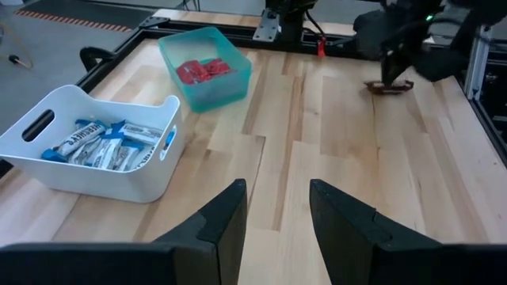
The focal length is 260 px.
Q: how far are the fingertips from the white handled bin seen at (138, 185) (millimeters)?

Approx. 244 mm

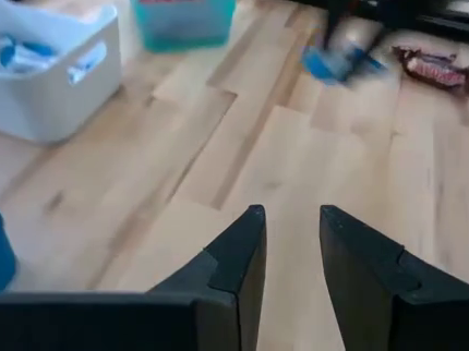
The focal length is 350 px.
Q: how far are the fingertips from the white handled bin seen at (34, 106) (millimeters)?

Approx. 272 mm

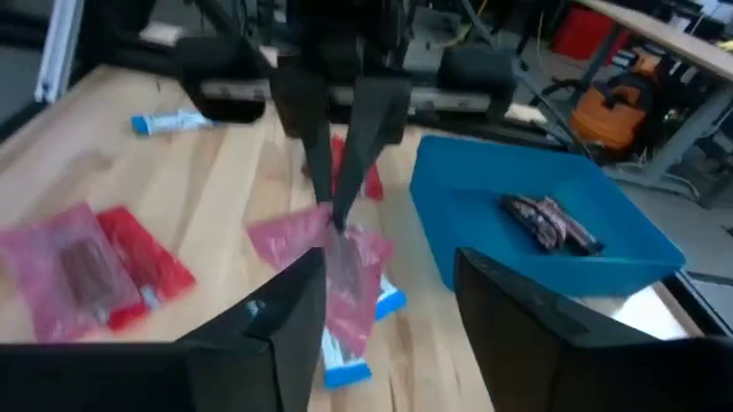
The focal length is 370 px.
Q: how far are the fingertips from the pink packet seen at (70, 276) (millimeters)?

Approx. 273 mm

